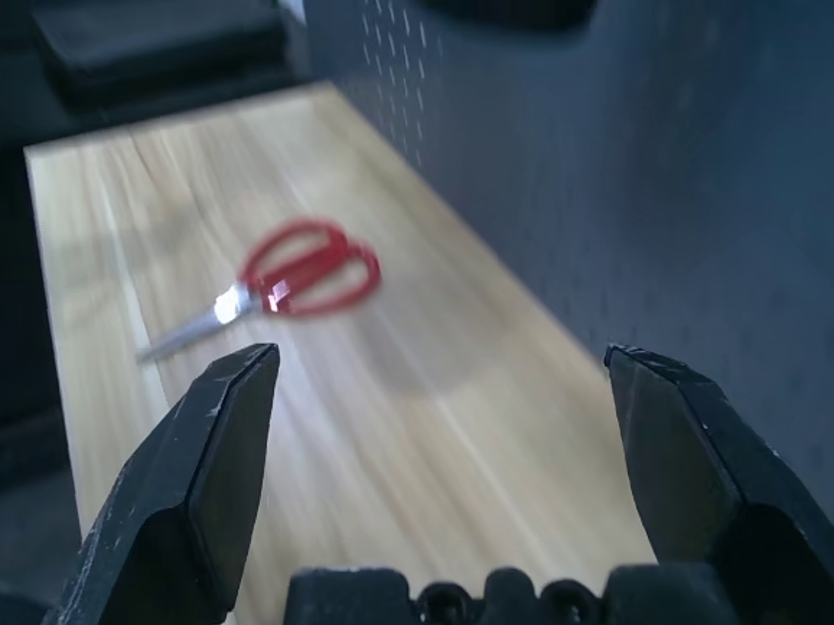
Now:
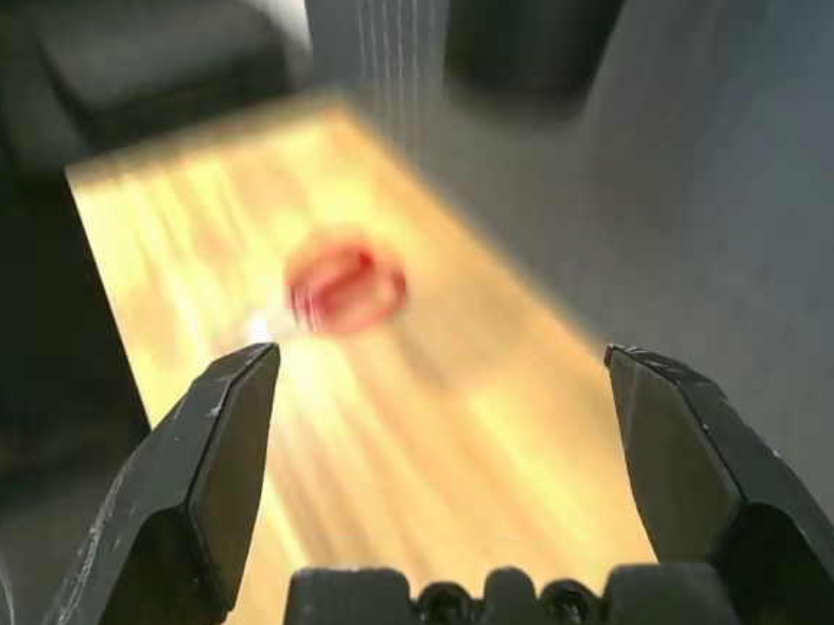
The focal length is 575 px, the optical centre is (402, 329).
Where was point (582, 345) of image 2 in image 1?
[574, 345]
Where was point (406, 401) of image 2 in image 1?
[365, 401]
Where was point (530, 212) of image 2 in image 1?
[523, 193]
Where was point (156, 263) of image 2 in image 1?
[106, 235]
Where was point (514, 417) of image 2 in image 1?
[490, 426]
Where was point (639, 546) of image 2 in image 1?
hidden
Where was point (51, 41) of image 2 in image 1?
[42, 13]
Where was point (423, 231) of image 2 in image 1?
[406, 214]
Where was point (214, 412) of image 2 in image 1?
on the gripper
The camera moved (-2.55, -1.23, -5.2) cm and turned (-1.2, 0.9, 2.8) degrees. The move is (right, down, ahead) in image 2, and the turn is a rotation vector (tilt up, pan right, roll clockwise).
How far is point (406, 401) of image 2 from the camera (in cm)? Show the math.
Same point in image 1: (365, 401)
Lens distortion: small
Corrected for the turn = (365, 401) rotated by (1.2, -0.9, -2.8) degrees = (359, 391)
Disparity in x = 359 − 406 = -47 px
Pixels from centre = 359 − 402 = -43 px
Depth = (focal length × move right − pixels from centre × move ahead) ÷ disparity = (575 × (-2.55) − (-43) × (-5.2)) ÷ (-47) = (-1466.25 − 223.6) ÷ (-47) = -1689.85 ÷ (-47) = 36.0 cm
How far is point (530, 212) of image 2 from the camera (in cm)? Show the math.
Same point in image 1: (523, 193)
Lens distortion: small
Corrected for the turn = (523, 193) rotated by (1.2, -0.9, -2.8) degrees = (507, 175)
Disparity in y = 175 − 212 = -37 px
Pixels from centre = 175 − 329 = -154 px
Depth = (focal length × move down − pixels from centre × move ahead) ÷ disparity = (575 × (-1.23) − (-154) × (-5.2)) ÷ (-37) = (-707.25 − 800.8) ÷ (-37) = -1508.05 ÷ (-37) = 40.8 cm
